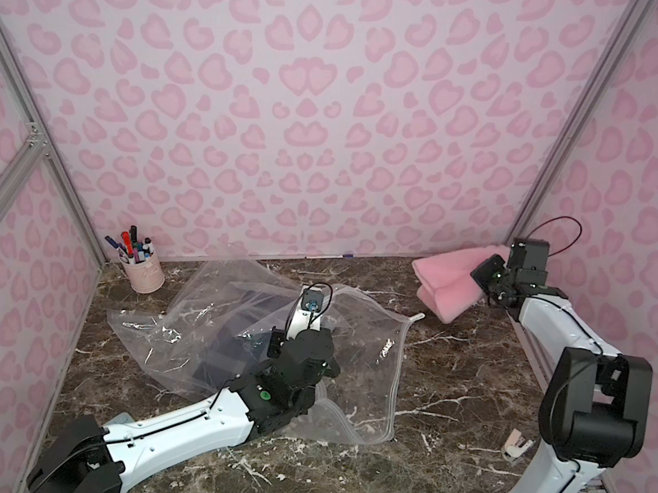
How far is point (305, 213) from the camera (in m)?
1.160
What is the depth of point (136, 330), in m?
0.998
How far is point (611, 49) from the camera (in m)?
0.825
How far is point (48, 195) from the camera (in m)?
1.018
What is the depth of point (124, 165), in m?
1.044
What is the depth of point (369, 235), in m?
1.221
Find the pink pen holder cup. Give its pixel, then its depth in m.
(148, 275), 1.104 m
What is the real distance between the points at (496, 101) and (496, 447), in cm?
74.8
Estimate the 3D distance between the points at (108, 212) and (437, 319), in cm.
90.3
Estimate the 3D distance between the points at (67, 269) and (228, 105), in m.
0.595
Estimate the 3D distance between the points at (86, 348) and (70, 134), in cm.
51.0
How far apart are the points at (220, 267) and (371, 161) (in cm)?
49.8
